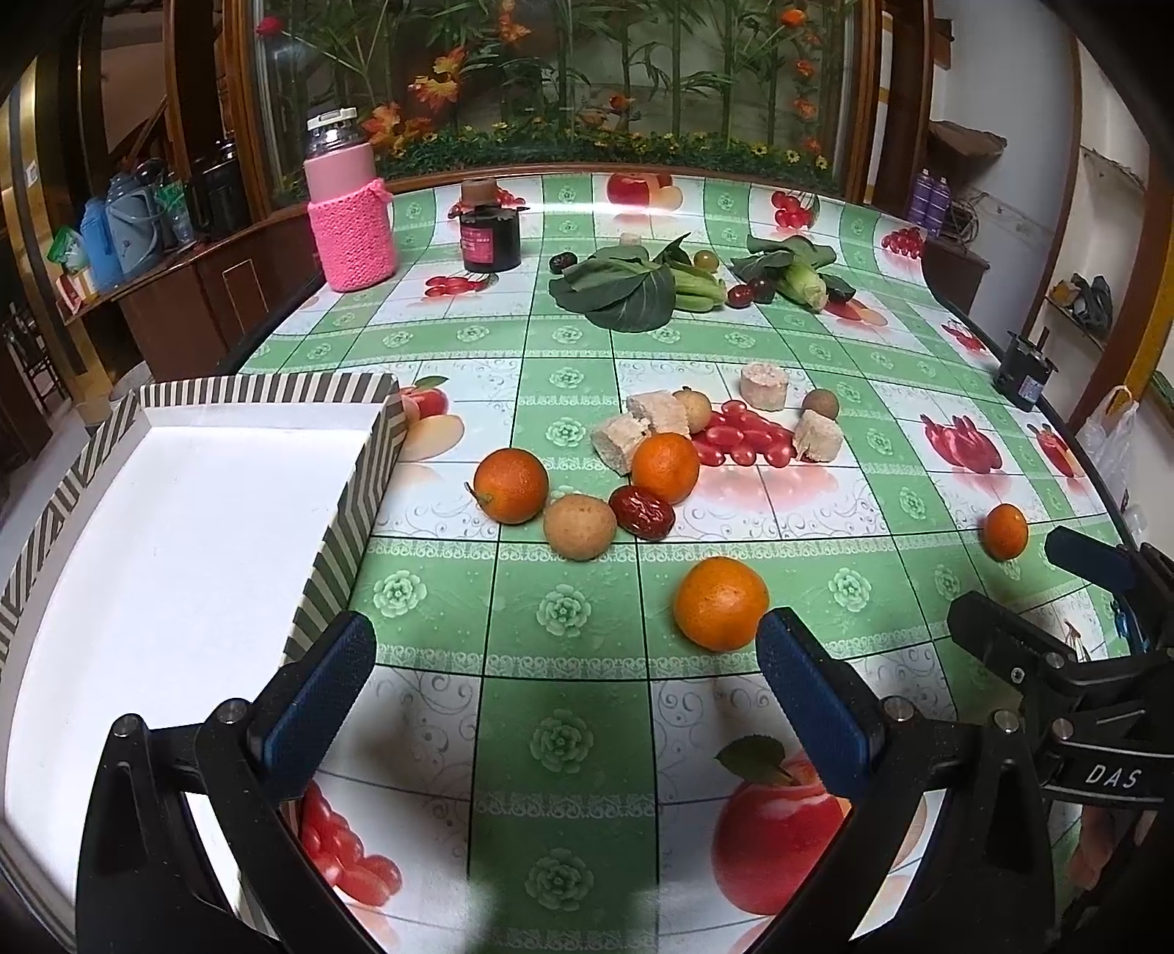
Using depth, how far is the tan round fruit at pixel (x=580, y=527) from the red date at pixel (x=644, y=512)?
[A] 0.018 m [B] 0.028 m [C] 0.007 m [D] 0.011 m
B

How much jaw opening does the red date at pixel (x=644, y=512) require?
0.018 m

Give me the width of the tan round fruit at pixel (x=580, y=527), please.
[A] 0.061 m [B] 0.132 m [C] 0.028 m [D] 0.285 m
C

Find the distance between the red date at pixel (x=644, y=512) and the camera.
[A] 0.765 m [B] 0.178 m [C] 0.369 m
B

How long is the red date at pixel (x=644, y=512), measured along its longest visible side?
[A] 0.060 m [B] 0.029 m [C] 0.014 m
B

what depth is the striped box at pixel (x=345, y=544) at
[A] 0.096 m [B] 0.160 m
B

